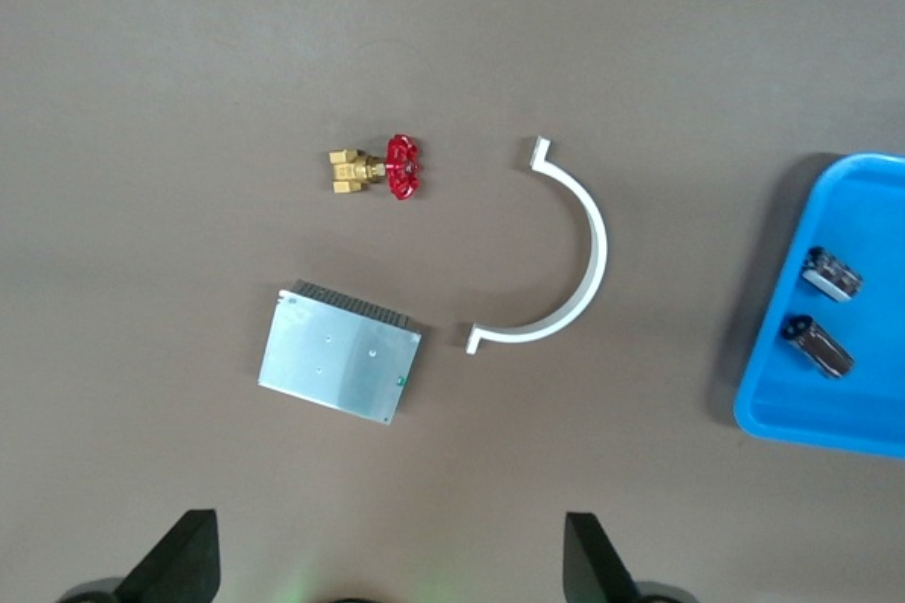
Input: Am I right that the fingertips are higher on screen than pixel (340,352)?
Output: no
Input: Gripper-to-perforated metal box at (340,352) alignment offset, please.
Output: left by 0.069m, then up by 0.002m
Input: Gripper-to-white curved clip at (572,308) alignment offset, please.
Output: right by 0.139m, then up by 0.042m
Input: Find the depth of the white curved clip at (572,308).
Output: about 0.526m
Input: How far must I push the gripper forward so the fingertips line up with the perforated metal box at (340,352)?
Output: about 0.367m
